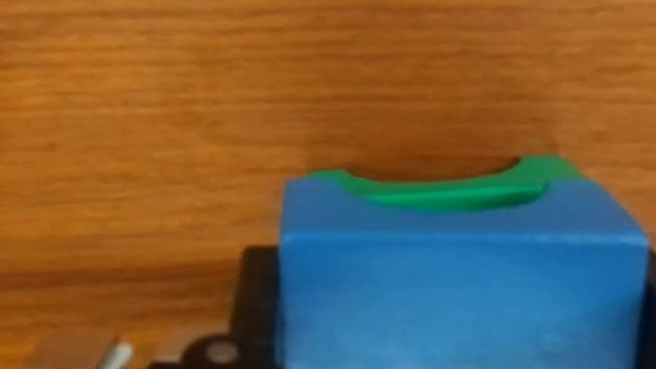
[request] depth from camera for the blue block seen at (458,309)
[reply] 15.0 cm
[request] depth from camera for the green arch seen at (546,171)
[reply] 19.0 cm
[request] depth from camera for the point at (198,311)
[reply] 23.2 cm
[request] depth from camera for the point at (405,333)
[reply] 15.1 cm
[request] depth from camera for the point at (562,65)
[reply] 21.2 cm
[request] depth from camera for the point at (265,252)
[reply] 15.5 cm
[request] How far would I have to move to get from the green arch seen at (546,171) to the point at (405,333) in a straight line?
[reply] 5.9 cm
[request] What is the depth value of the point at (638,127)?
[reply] 21.5 cm
